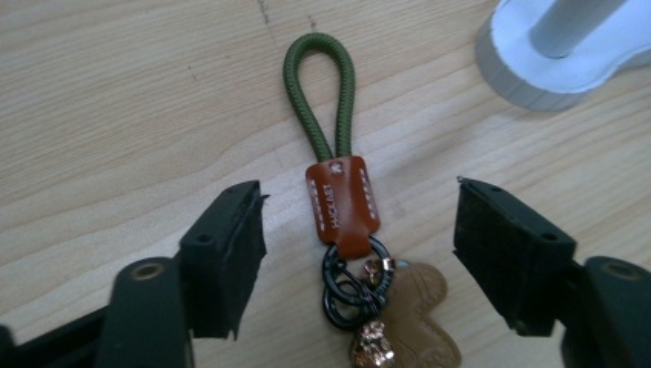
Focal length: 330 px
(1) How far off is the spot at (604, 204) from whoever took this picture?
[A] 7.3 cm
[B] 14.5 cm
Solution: [B]
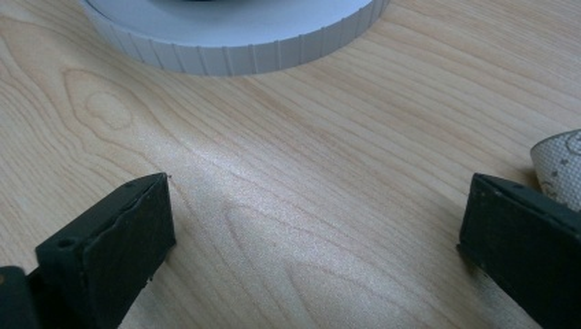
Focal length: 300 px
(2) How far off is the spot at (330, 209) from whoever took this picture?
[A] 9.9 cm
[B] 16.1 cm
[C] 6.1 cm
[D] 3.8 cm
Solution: [A]
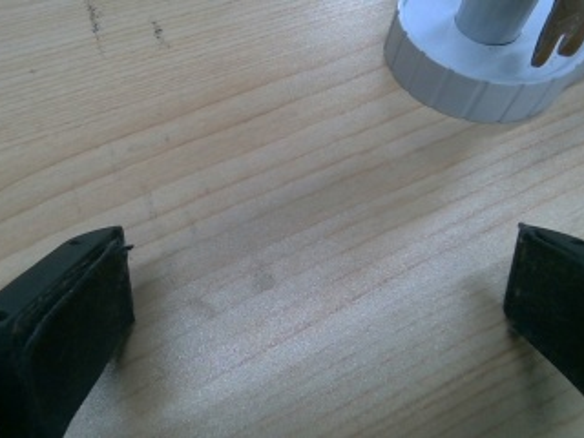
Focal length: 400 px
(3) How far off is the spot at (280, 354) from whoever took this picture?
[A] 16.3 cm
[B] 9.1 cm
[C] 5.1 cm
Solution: [B]
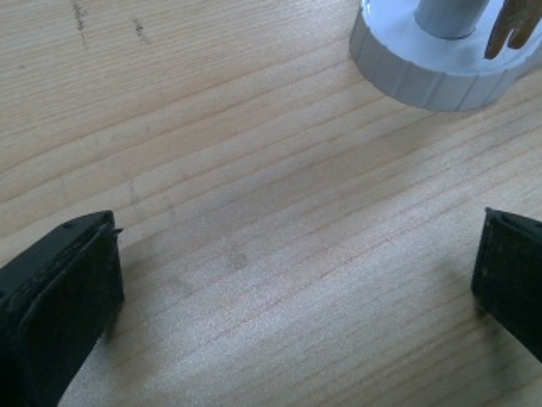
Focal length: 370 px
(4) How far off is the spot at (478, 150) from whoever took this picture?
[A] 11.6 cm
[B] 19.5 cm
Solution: [A]
